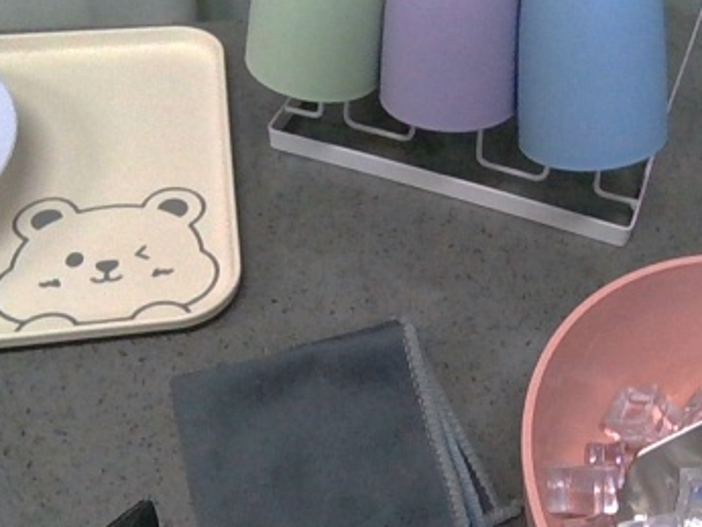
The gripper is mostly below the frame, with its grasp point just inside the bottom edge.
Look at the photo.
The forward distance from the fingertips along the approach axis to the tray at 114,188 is 378mm.
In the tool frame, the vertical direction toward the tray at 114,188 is down.
